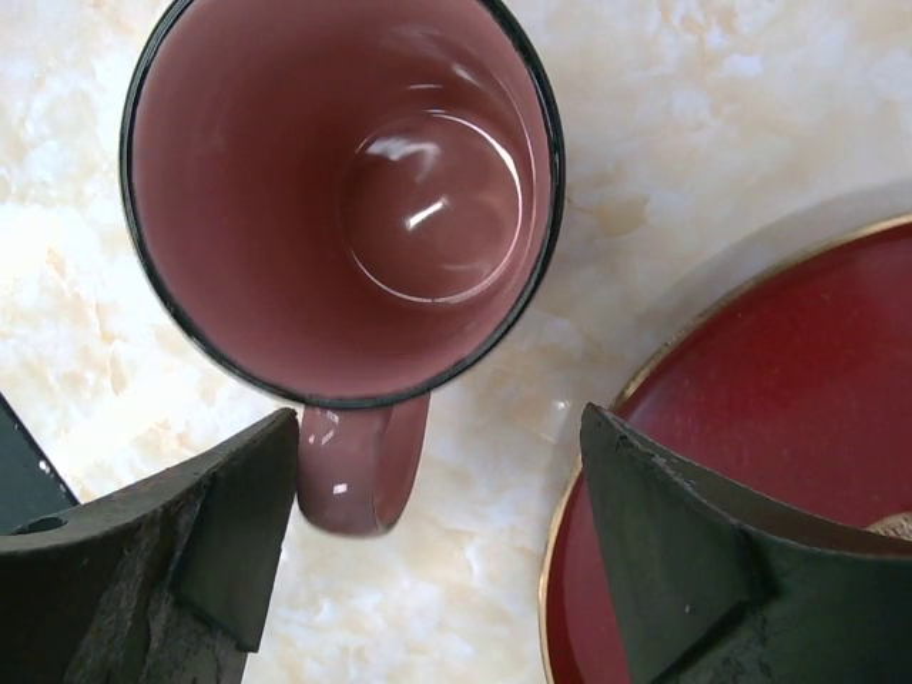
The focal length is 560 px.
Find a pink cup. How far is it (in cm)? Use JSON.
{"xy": [344, 167], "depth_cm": 19.5}
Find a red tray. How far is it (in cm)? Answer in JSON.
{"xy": [784, 392], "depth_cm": 21.0}
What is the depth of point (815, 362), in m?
0.21
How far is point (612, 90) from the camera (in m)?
0.20
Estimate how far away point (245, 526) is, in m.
0.11
